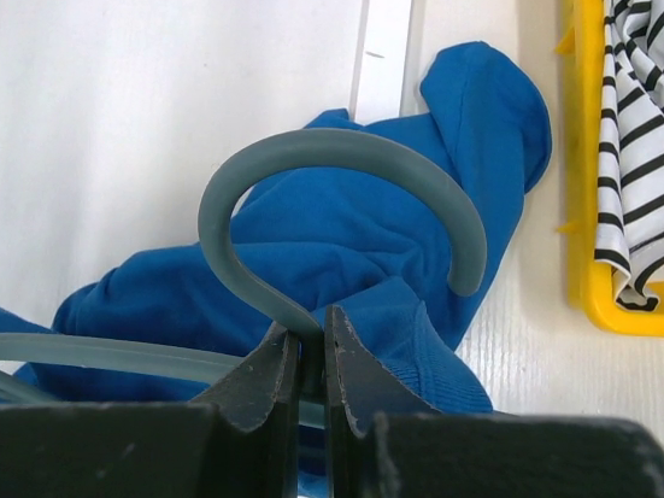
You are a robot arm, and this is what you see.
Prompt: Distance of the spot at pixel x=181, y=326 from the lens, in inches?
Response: 10.8 inches

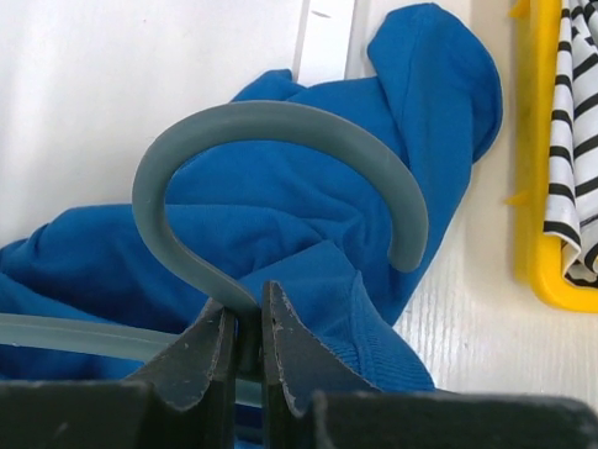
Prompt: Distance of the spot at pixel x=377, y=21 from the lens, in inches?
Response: 13.0 inches

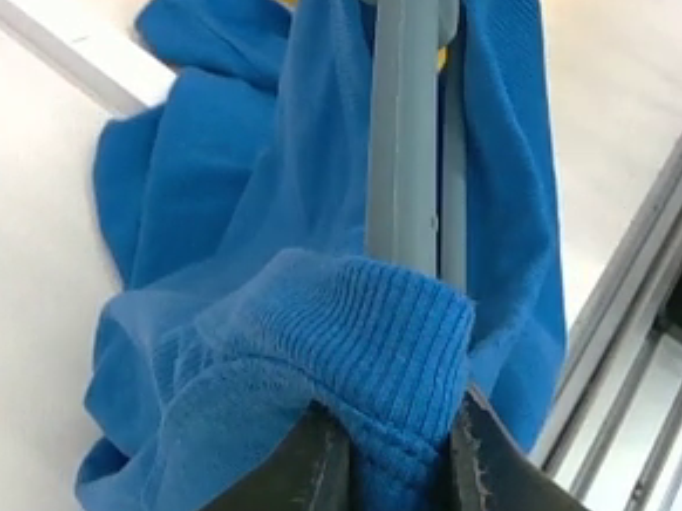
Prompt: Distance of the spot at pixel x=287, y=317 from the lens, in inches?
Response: 5.1 inches

